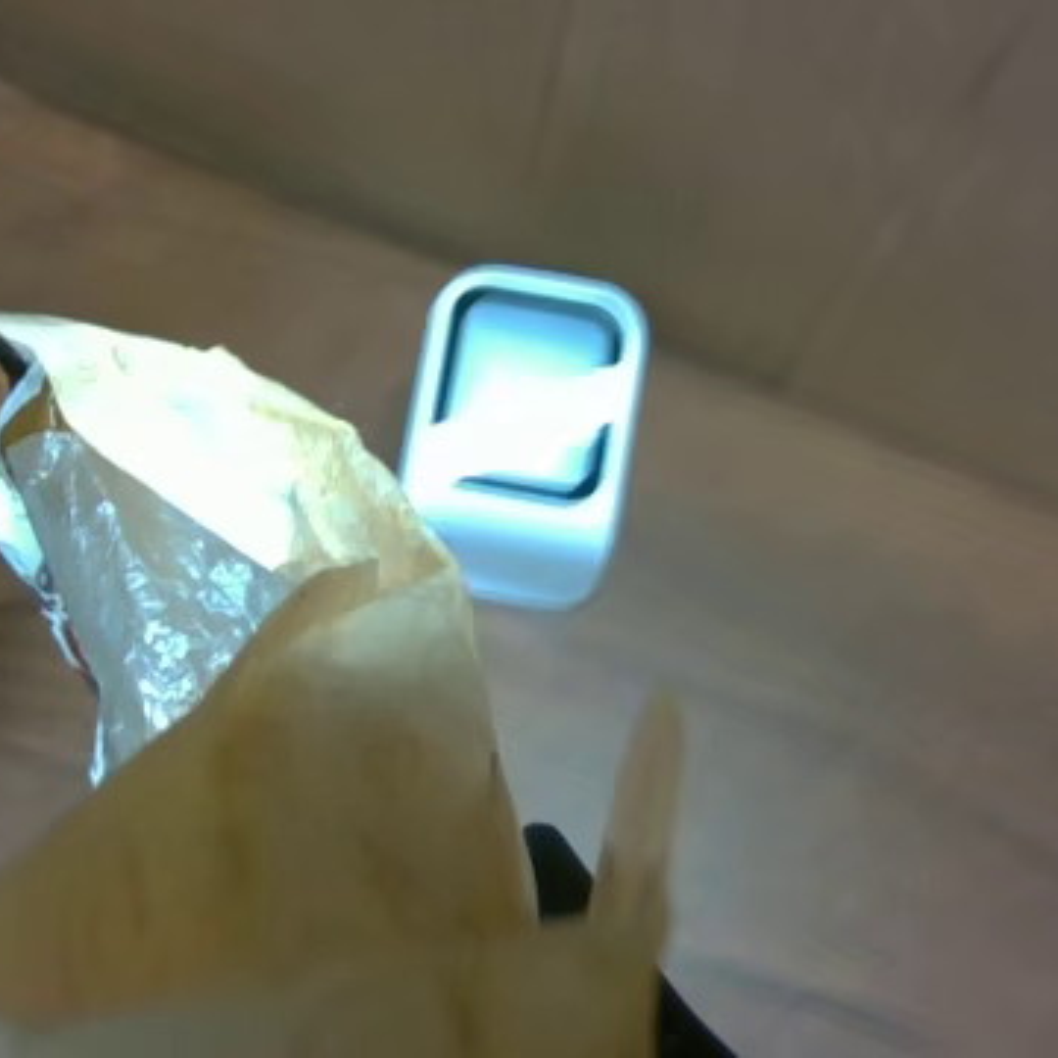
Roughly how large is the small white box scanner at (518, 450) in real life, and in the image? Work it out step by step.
Actual size ≈ 14.1 cm
Opposite edges: (493, 601), (548, 274)
Size in the image = √((548 - 493)² + (601 - 274)²) = 332 px
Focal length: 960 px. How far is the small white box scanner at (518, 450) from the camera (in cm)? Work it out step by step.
Distance from the camera = focal length · actual size / size in the image = 960 · 14.1 / 332 = 40.8 cm
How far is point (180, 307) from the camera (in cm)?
49.2
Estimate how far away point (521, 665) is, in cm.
41.8
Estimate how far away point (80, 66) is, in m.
0.517
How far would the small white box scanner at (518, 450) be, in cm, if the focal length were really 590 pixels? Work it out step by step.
Distance from the camera = focal length · actual size / size in the image = 590 · 14.1 / 332 = 25.1 cm
